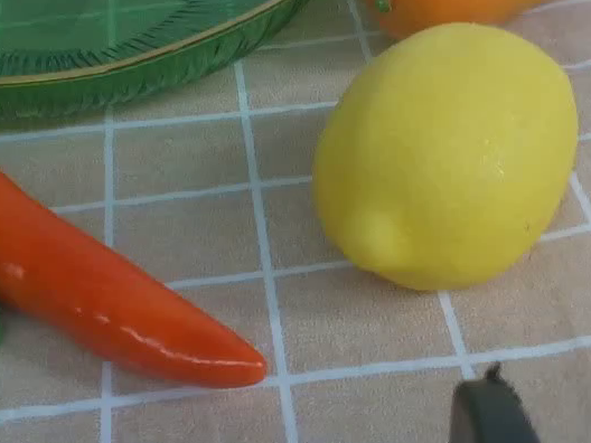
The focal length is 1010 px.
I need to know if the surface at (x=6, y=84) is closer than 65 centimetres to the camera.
Yes
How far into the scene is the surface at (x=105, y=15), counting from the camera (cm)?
40.4 centimetres
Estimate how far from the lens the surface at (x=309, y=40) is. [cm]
38.1 centimetres
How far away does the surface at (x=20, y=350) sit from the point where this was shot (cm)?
28.2 centimetres
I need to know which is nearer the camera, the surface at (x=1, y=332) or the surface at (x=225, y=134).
The surface at (x=1, y=332)
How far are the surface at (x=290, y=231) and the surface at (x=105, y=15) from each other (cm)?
14.9 centimetres
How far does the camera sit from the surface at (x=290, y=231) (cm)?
30.9 centimetres
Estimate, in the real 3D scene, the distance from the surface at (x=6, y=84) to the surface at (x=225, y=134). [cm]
7.6 centimetres
